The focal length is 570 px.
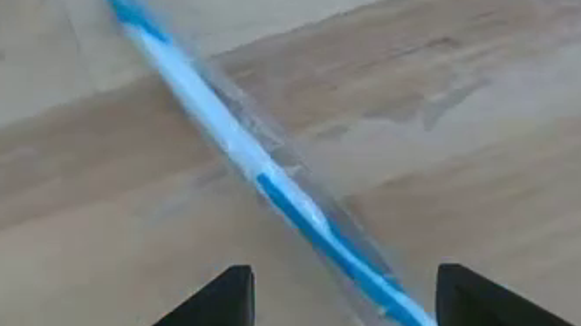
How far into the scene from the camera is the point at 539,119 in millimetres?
156

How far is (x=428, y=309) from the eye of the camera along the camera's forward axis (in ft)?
0.52

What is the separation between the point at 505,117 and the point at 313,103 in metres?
0.05

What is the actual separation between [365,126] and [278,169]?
27 millimetres

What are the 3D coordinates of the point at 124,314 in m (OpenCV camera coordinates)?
(-0.046, 0.042, 0.155)

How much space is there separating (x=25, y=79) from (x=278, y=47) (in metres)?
0.07

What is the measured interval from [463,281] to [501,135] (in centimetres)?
7.2

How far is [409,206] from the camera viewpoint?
156mm

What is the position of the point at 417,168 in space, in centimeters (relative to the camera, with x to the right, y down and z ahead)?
(3.5, 0.2, 15.5)

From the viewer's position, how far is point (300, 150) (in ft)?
0.51

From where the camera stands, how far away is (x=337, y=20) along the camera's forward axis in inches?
6.01

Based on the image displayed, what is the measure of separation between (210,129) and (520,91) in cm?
8.5

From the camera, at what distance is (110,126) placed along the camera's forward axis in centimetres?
15.2

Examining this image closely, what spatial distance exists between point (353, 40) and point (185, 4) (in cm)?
4.6

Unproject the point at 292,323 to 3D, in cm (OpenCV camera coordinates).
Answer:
(0.0, 4.5, 15.6)

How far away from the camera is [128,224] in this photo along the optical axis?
0.503ft

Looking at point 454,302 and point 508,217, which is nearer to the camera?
point 454,302

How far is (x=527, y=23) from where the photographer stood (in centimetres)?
15.4

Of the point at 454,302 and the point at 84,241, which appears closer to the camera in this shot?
the point at 454,302

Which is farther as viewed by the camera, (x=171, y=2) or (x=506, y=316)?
(x=171, y=2)

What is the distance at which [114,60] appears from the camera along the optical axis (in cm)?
15.1
